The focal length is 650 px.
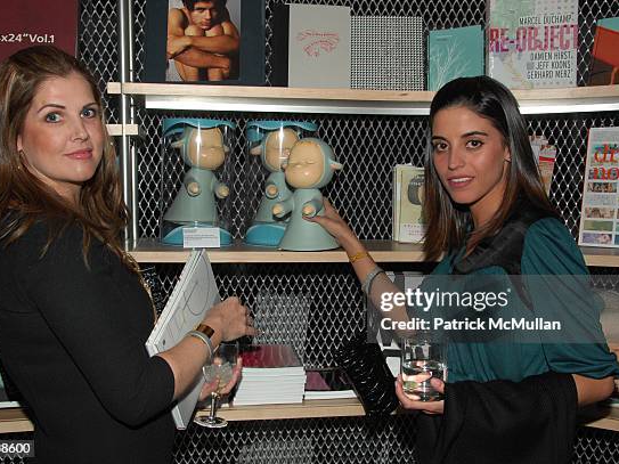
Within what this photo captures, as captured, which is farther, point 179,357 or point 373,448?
point 373,448

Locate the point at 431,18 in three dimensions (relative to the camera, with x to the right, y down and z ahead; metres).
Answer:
(0.39, -0.69, 2.10)

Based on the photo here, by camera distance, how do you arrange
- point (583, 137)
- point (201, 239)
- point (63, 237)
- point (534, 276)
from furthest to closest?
point (583, 137) → point (201, 239) → point (534, 276) → point (63, 237)

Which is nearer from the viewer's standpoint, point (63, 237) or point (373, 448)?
point (63, 237)

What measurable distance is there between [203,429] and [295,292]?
20.9 inches

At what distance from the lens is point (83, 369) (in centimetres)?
105

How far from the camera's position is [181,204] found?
1747 millimetres

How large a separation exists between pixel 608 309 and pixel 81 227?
146 centimetres

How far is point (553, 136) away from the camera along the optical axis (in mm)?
2106

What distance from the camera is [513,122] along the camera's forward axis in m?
1.37

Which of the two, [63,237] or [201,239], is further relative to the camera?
[201,239]

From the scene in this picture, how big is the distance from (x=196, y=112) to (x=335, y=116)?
435mm

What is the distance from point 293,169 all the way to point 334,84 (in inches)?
10.6

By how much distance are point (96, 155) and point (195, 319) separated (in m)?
0.40

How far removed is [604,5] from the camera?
2064 mm

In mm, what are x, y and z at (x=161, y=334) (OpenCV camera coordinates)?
(-270, 187, 1181)

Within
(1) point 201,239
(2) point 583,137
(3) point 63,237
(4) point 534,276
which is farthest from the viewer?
(2) point 583,137

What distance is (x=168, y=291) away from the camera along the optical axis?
2047mm

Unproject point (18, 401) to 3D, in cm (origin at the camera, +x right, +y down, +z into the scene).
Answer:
(-79, 46, 176)

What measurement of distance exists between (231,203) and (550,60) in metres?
0.97

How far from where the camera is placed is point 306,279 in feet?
6.86

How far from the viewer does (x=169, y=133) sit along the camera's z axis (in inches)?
70.5

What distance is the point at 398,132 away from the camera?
6.83 ft
